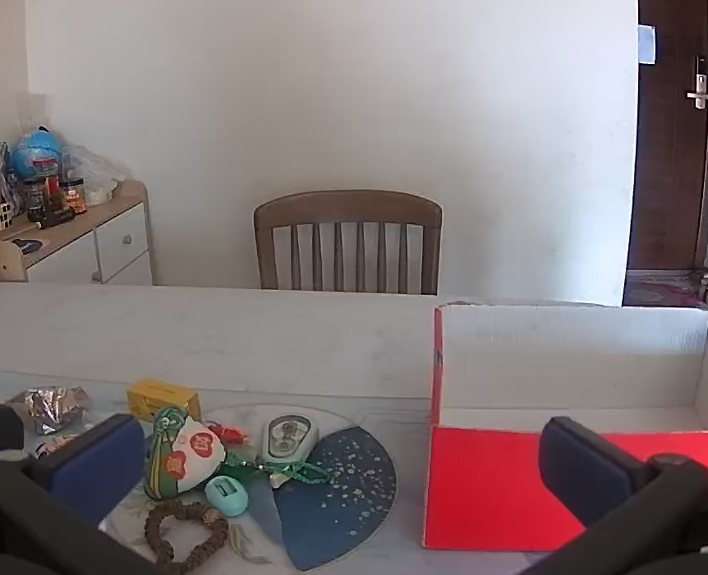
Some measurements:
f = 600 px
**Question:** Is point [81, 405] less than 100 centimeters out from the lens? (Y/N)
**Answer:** Y

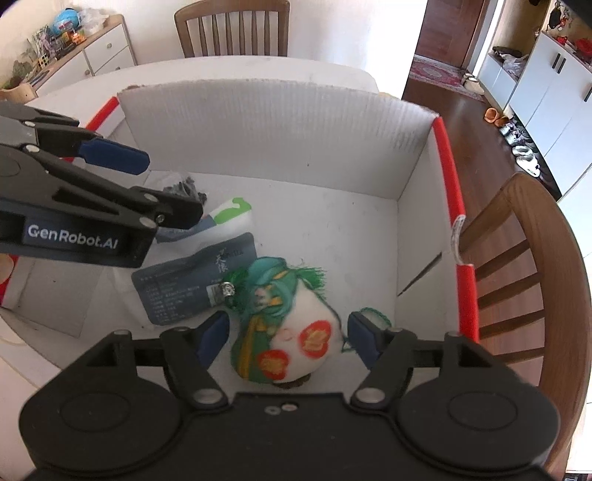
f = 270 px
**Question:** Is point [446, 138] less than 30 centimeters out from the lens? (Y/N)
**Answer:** Y

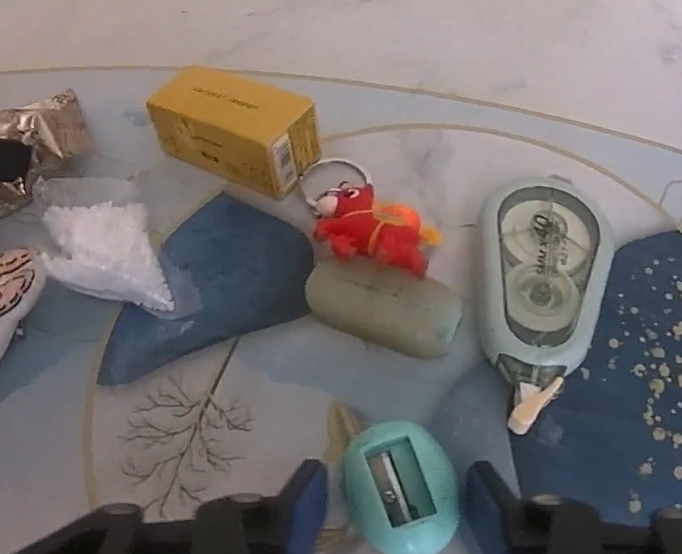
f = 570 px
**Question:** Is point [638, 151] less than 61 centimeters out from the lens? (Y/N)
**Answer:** Y

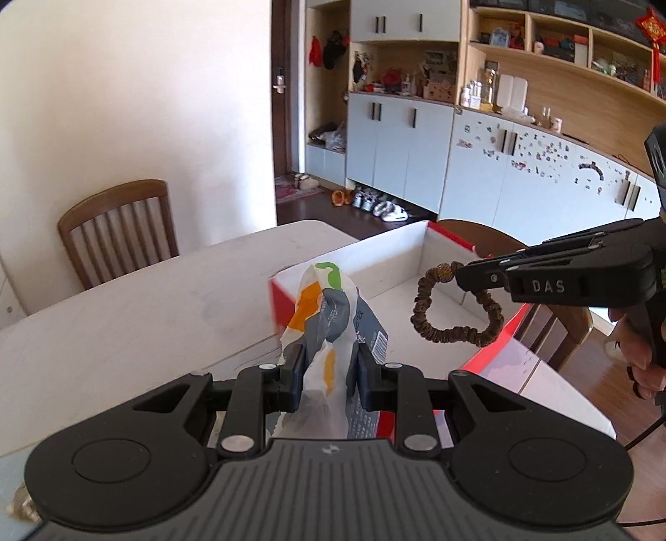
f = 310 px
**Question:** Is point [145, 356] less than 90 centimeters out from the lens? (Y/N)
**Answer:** Y

